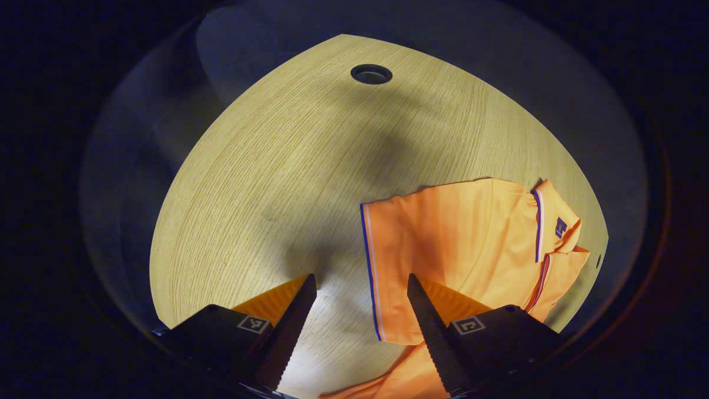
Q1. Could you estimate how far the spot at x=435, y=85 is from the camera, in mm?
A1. Around 197 mm.

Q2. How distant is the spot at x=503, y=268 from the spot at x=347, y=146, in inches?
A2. Around 9.0 in.

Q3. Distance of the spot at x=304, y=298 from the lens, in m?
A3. It's about 0.118 m away.

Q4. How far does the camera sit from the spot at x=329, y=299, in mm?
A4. About 147 mm from the camera.

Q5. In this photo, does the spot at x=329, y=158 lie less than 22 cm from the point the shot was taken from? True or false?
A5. true

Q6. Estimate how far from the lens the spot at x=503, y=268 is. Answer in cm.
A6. It's 14.8 cm away.

